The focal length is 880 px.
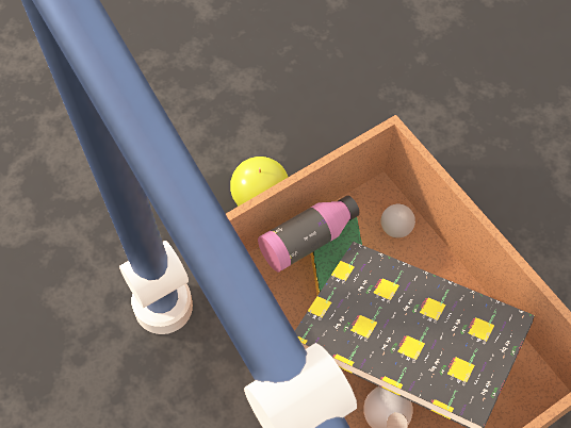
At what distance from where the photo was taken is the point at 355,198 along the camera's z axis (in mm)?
1191

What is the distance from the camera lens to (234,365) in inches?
42.62

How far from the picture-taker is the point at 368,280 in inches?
41.72

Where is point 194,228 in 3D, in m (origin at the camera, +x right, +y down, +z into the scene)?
(-0.064, 0.010, 0.616)

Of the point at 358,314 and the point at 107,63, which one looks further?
the point at 358,314

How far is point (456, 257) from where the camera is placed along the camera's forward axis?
3.781 feet

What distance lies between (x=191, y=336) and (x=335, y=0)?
0.583 m

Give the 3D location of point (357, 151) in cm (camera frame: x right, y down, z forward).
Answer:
(9.1, -7.9, 110.6)

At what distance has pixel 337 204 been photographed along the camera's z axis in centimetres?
108.9

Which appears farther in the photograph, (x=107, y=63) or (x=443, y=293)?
(x=443, y=293)

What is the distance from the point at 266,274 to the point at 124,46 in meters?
0.551

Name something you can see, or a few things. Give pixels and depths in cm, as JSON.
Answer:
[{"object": "ball", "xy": [397, 220], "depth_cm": 112.9}, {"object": "bottle", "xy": [306, 232], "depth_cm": 106.0}, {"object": "coin", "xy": [397, 424], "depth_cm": 99.1}]

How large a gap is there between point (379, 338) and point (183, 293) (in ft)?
0.825

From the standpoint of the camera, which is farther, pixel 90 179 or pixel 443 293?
pixel 90 179

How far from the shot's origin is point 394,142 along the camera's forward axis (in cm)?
113.4

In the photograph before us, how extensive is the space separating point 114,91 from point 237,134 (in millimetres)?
625

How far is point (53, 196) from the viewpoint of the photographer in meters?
1.189

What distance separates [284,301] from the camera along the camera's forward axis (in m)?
1.120
